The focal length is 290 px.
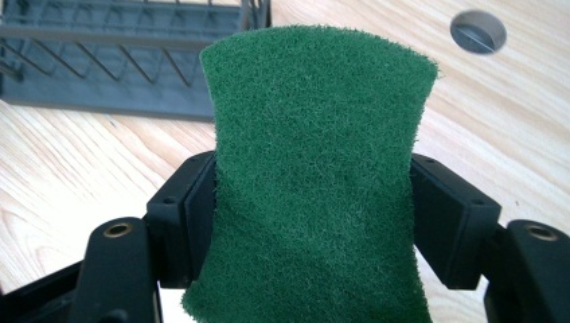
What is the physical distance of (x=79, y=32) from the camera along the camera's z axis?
0.178 metres

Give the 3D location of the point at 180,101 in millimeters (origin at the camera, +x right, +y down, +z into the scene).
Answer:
(-86, -49, 241)

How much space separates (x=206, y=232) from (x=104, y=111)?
0.738ft

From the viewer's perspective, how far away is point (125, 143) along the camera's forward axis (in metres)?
0.248

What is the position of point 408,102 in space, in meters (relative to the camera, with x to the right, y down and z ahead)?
(0.035, -0.016, 0.082)

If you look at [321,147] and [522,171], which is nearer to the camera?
[321,147]

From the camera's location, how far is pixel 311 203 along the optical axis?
0.082m

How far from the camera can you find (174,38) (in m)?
0.177

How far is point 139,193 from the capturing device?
235 mm

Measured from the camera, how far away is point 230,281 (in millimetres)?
84

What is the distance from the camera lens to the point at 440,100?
25.1cm

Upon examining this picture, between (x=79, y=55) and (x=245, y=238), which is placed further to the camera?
(x=79, y=55)

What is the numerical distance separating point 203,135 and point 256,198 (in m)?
0.179

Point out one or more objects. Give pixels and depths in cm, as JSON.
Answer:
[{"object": "basket", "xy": [114, 61], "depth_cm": 24.4}]

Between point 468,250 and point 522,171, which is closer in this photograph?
point 468,250

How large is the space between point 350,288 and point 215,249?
4.0cm

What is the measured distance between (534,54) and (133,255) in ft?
1.138

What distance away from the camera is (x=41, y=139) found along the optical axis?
0.825 ft
